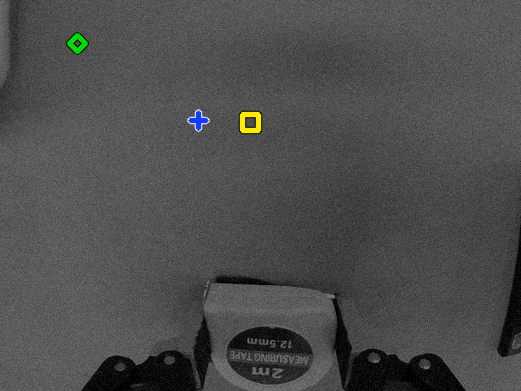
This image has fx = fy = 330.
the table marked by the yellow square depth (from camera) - 128 mm.
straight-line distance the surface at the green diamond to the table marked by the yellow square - 89 mm.
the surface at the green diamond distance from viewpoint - 122 mm.
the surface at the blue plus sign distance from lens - 130 mm.
